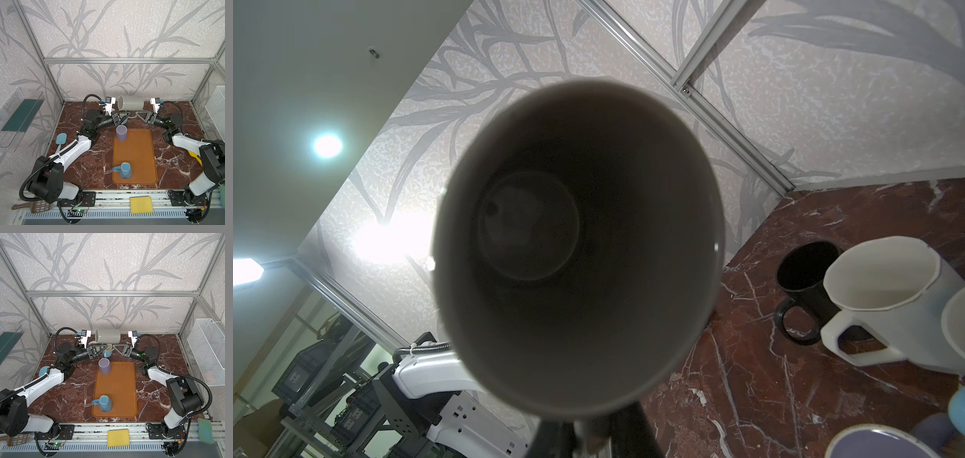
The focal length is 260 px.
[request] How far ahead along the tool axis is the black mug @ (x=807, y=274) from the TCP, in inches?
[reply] 9.6
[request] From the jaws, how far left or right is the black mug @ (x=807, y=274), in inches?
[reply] right: 12.7
